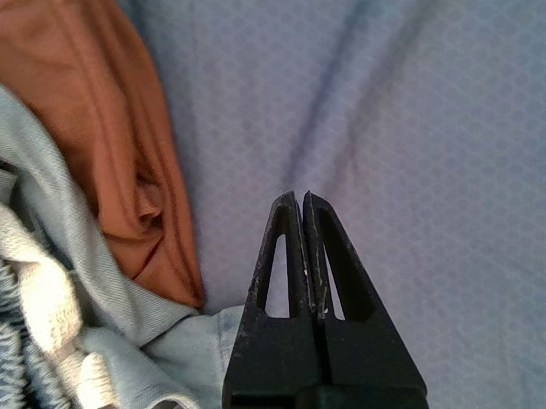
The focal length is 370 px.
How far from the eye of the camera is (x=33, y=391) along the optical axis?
0.582 feet

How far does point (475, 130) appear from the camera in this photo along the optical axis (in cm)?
19.8

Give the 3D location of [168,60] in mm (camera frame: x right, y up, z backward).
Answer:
(-58, 80, -204)

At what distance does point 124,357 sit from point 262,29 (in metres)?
0.18

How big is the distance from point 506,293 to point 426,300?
4.5cm

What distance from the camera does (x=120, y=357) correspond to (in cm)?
17.8

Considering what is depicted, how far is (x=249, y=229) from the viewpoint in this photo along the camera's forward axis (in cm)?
22.0

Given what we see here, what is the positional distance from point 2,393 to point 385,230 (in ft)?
0.70

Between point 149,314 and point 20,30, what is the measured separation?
0.515ft

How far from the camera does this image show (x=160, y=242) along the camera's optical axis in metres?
0.21

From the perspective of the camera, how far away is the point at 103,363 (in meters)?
0.17

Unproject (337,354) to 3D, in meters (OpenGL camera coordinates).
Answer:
(0.013, -0.030, -0.072)

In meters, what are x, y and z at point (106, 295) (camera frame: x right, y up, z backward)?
(-0.086, -0.047, -0.189)

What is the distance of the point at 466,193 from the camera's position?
206 mm

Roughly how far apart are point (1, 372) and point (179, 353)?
84mm

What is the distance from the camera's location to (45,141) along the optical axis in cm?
17.5

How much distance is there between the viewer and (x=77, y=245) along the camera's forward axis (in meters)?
0.18

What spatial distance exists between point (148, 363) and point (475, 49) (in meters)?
0.23
